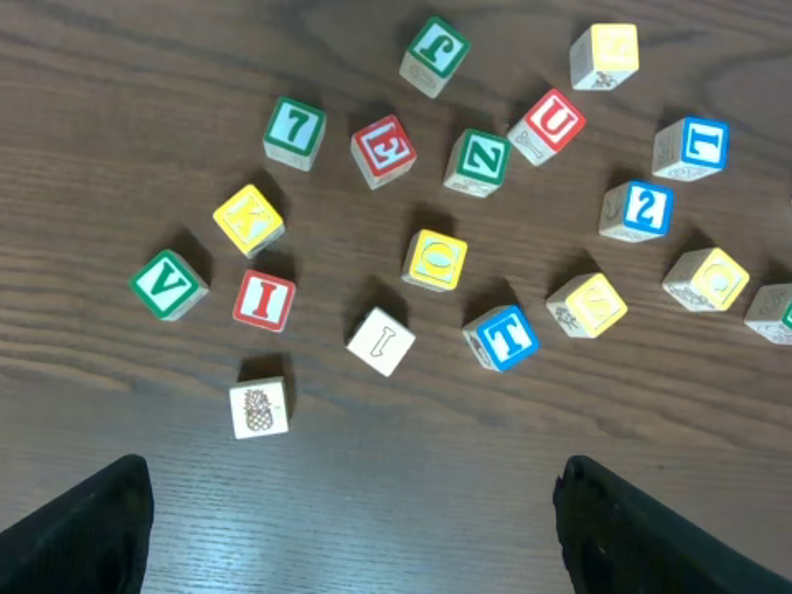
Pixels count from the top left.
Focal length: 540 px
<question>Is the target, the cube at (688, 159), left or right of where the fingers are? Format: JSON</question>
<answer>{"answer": "right"}</answer>
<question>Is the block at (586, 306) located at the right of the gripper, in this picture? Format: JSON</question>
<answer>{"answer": true}</answer>
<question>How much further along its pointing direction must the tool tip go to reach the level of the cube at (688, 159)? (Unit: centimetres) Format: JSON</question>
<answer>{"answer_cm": 26.9}</answer>
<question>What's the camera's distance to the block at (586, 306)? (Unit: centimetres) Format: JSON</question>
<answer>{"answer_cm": 32.5}</answer>
